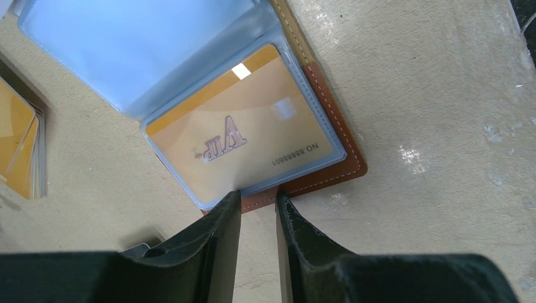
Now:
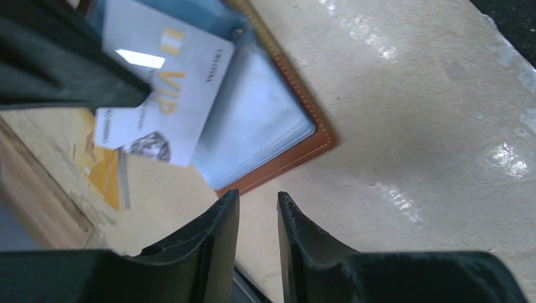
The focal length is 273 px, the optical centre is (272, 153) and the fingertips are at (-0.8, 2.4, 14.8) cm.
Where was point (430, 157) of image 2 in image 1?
[437, 208]
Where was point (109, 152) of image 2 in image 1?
[22, 128]
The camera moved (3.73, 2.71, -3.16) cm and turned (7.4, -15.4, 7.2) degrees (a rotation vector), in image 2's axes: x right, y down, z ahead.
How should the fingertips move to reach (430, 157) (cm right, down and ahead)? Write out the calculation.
Match in image 1: (437, 208)
Lens distortion: small
Corrected for the turn = (437, 208) rotated by (-7.4, 15.4, -7.2) degrees = (580, 232)
Shift in x = 580 - 430 = 150 px
Pixels from centre = 580 - 272 = 308 px
Depth = (focal length * move right - pixels from centre * move ahead) / shift = (273 * 3.73 - 308 * (-3.16)) / 150 = (1018.29 - (-973.28)) / 150 = 1991.57 / 150 = 13.3 cm
Right of the camera = (x - centre x) * depth / focal length = (430 - 272) * 13.3 / 273 = 7.7 cm
Down from the camera = (y - centre y) * depth / focal length = (157 - 153) * 13.3 / 273 = 0.2 cm
Offset = (right, down, depth) - fingertips = (7.7, 0.2, 13.3) - (-0.8, 2.4, 14.8) = (8.5, -2.2, -1.5) cm
If I closed now, would that point be between the fingertips? no
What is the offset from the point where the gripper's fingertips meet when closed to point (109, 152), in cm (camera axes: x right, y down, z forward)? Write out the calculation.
Match in image 1: (22, 128)
Lens distortion: small
Corrected for the turn = (22, 128) rotated by (-7.4, 15.4, -7.2) degrees = (133, 187)
Shift in y = 187 - 152 = 35 px
Pixels from centre = 187 - 153 = 34 px
Depth = (focal length * move down - pixels from centre * move ahead) / shift = (273 * 2.71 - 34 * (-3.16)) / 35 = (739.83 - (-107.44)) / 35 = 847.27 / 35 = 24.2 cm
Right of the camera ≈ -14.7 cm
Down from the camera ≈ -0.1 cm
Offset = (right, down, depth) - fingertips = (-14.7, -0.1, 24.2) - (-0.8, 2.4, 14.8) = (-13.9, -2.5, 9.4) cm
If I closed now, would that point be between the fingertips? no
